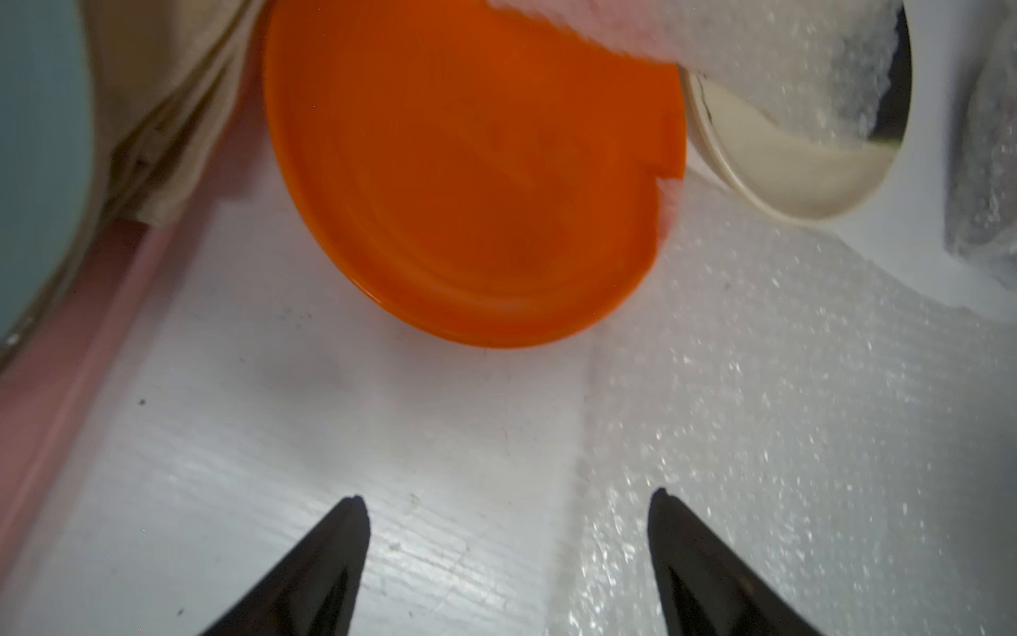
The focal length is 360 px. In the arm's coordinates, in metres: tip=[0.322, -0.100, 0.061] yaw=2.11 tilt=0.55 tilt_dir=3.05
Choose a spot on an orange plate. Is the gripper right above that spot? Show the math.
Orange plate: at (468, 182)
Going straight down, the gripper lands at: (463, 443)
Offset right in the picture: about 0.002 m
Offset up in the picture: about 0.095 m
Picture right, in the arm's axes = (cos(yaw), sin(yaw)) = (cos(2.11), sin(2.11)) = (-0.513, 0.858)
Picture up, in the arm's axes = (-sin(yaw), cos(yaw)) = (-0.858, -0.513)
Move = offset right * picture right + offset up * picture up = 0.002 * (-0.513, 0.858) + 0.095 * (-0.858, -0.513) = (-0.083, -0.047) m
New position = tip + move = (0.322, -0.100) + (-0.083, -0.047) = (0.239, -0.147) m
Distance to move = sqrt((-0.083)^2 + (-0.047)^2) = 0.095 m
Lined up (within 0.02 m)? 0.095 >= 0.02, so no
